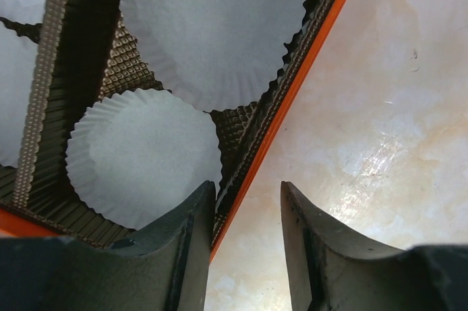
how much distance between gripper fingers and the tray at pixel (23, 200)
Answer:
The gap is 4.8 inches.
